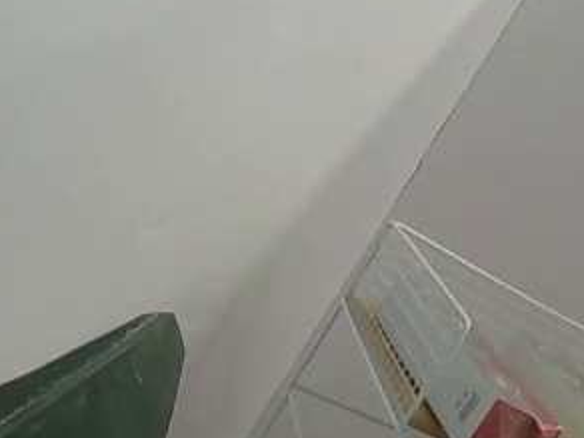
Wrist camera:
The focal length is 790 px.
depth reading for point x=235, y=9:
473 millimetres
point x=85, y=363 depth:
121 millimetres
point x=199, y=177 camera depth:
539 millimetres
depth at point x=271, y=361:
850 millimetres
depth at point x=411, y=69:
722 millimetres
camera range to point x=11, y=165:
402 millimetres
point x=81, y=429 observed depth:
113 millimetres
